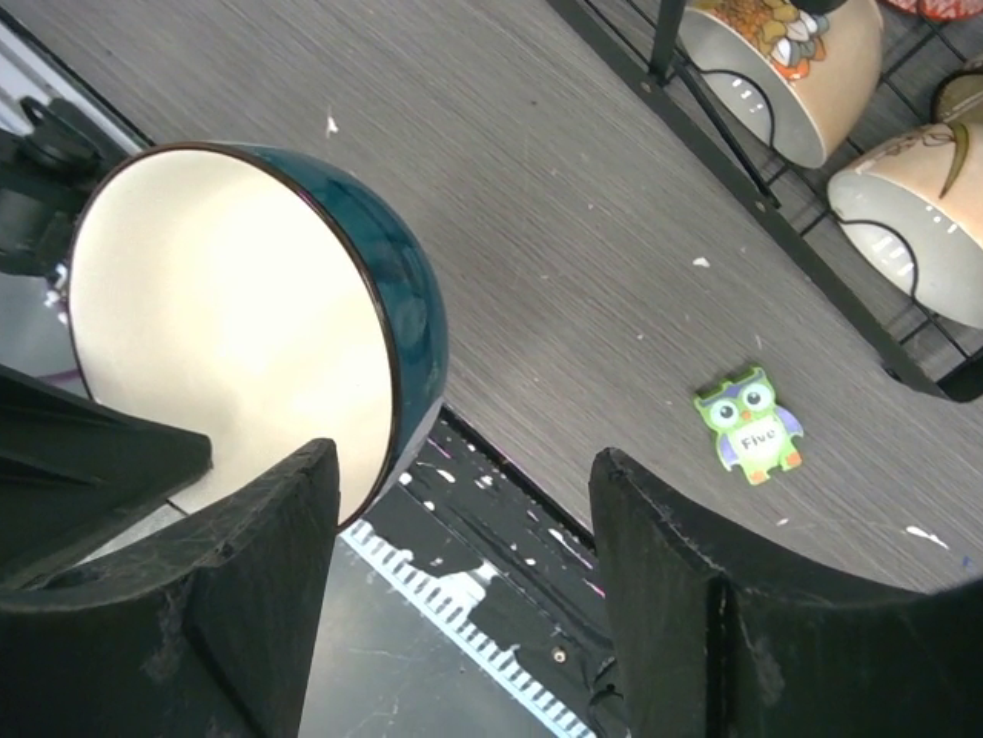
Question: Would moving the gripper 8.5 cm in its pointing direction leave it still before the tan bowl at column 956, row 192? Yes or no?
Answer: Yes

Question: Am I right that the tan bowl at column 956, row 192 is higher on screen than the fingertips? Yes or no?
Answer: Yes

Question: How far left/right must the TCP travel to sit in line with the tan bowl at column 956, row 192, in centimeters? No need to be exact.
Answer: 22 cm to the right

